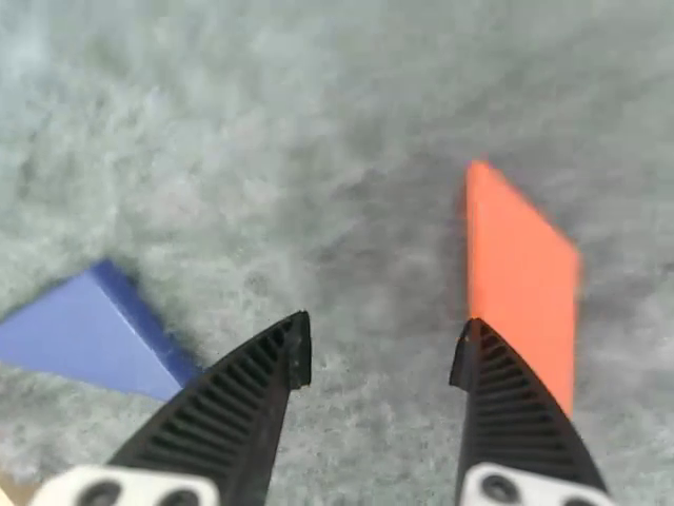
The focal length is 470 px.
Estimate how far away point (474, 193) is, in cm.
11.8
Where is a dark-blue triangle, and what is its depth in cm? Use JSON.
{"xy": [90, 333], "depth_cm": 12.2}
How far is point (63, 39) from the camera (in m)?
0.112
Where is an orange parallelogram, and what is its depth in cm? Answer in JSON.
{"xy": [520, 278], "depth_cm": 12.2}
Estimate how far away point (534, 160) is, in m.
0.119
